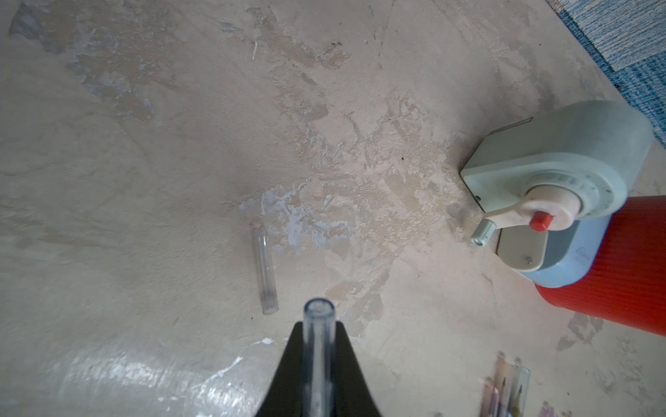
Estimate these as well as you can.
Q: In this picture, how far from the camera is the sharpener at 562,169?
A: I'd estimate 14.1 centimeters.
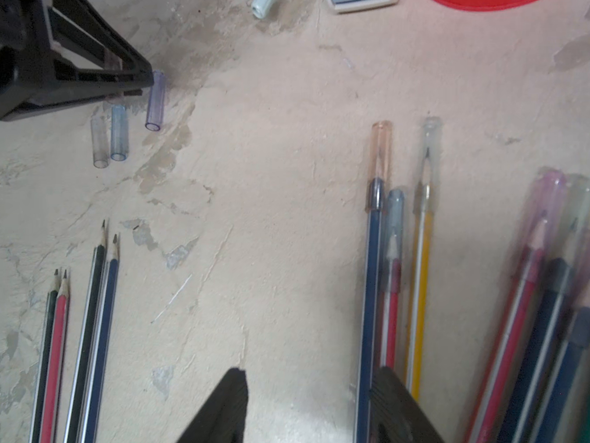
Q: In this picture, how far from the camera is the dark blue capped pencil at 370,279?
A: I'd estimate 14.5 centimeters.
